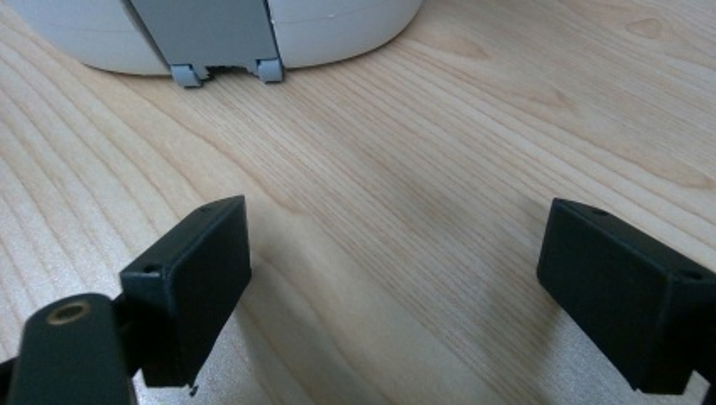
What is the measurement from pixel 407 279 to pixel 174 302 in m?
0.081

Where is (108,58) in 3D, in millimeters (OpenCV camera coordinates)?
(-113, -66, 165)

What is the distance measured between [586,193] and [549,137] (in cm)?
2.9

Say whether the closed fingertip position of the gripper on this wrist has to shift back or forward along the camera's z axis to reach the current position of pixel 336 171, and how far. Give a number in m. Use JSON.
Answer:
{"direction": "forward", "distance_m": 0.038}

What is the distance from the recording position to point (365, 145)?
0.513 ft

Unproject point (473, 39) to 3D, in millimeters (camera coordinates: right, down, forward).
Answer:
(61, -85, 188)

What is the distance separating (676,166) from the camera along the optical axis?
0.150 meters

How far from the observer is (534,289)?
4.95 inches

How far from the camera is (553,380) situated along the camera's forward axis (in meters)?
0.113

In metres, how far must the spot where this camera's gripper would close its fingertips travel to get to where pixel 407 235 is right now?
0.026

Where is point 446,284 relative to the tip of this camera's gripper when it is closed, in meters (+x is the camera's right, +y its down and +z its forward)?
(0.022, 0.020, 0.015)

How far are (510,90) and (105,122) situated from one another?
187 millimetres

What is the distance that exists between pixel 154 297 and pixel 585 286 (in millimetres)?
89

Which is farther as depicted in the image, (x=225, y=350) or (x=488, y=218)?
(x=488, y=218)

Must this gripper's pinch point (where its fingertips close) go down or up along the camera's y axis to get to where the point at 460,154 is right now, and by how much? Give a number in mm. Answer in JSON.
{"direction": "up", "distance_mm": 29}

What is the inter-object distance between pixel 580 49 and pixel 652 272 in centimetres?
16.1

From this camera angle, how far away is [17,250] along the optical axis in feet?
0.446

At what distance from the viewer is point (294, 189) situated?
0.146 metres

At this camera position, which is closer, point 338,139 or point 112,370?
point 112,370

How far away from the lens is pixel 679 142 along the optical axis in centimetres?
15.5

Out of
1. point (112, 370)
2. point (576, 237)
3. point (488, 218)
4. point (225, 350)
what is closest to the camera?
point (112, 370)

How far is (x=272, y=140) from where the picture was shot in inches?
6.24

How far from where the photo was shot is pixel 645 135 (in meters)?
0.157

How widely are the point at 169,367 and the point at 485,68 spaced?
0.579 ft

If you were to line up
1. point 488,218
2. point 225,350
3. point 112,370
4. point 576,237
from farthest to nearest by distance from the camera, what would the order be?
point 488,218 > point 225,350 > point 576,237 > point 112,370

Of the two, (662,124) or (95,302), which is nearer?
(95,302)

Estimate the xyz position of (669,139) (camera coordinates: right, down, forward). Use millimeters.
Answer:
(135, -28, 156)
